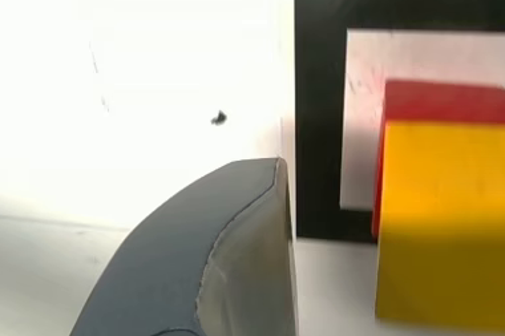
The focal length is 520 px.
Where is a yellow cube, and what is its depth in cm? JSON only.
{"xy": [477, 207], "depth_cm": 11.4}
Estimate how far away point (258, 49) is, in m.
0.18
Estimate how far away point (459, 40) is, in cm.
17.0
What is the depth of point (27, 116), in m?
0.22
